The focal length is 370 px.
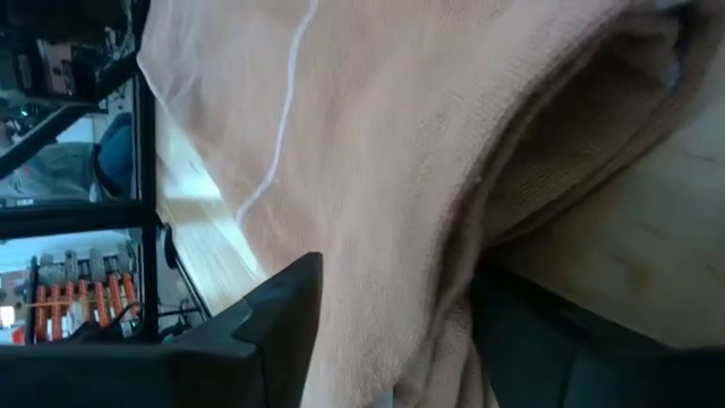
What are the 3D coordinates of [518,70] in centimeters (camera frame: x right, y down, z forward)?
(3.1, -2.6, 7.3)

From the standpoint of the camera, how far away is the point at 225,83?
0.219 meters

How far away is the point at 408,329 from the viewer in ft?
0.309

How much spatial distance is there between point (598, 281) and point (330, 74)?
0.113 meters

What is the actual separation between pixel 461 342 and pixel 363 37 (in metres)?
0.104

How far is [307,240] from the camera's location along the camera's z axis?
6.29 inches

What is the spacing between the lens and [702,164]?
6.8cm

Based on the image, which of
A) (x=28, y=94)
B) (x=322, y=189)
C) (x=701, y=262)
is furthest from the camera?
(x=28, y=94)

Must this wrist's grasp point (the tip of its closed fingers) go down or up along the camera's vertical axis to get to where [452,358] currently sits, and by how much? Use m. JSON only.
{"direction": "down", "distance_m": 0.022}

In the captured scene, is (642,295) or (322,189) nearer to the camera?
(642,295)

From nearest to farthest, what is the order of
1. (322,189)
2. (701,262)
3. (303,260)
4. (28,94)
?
(701,262) < (303,260) < (322,189) < (28,94)

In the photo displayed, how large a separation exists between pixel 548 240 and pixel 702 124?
0.037m

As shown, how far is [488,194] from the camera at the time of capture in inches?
3.37

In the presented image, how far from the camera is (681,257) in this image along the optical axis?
0.232ft

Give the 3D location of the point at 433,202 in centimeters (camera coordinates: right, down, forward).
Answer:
(1.6, 0.0, 8.7)

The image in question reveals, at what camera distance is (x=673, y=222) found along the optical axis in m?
0.072

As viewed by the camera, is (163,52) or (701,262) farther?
(163,52)

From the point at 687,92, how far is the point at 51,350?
0.339 ft

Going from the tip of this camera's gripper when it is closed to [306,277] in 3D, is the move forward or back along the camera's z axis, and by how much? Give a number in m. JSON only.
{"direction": "back", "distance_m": 0.026}

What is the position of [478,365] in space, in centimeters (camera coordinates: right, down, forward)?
(3.1, 4.3, 9.8)

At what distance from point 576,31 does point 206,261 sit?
0.932 ft

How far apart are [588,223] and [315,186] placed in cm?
10.1

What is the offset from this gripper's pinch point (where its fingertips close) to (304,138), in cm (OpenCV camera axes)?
(-3.6, -4.6, 4.8)

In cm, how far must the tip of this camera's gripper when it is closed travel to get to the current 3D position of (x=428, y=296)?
2.1

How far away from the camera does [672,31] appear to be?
67 mm

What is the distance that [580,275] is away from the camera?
8.4 centimetres
